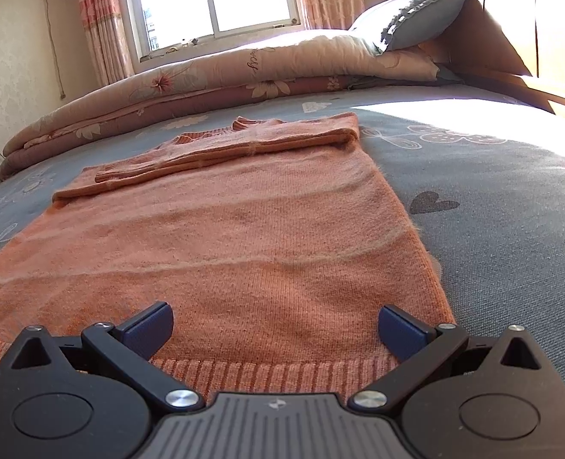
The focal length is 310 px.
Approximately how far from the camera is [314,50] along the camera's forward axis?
34.56 inches

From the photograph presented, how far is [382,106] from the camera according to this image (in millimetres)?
601

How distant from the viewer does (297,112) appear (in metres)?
0.655

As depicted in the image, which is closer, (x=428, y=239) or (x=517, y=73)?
(x=428, y=239)

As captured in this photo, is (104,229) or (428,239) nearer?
(428,239)

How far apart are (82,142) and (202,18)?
6.186 ft

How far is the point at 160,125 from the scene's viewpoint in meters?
0.929

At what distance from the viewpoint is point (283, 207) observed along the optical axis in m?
0.265

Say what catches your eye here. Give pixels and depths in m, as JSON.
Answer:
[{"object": "ribbed hem", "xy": [271, 375], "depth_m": 0.133}]

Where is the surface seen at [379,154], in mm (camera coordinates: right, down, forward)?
(112, -86, 351)

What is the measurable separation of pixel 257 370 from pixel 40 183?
0.828m

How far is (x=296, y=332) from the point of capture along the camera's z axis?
15.2 cm

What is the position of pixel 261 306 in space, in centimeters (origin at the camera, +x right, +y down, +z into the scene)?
(-1.1, 4.1, 16.8)

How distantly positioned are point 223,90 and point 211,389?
3.325 ft

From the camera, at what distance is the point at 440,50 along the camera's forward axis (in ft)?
2.917

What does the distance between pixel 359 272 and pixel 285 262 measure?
0.155 feet

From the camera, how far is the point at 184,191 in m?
0.334
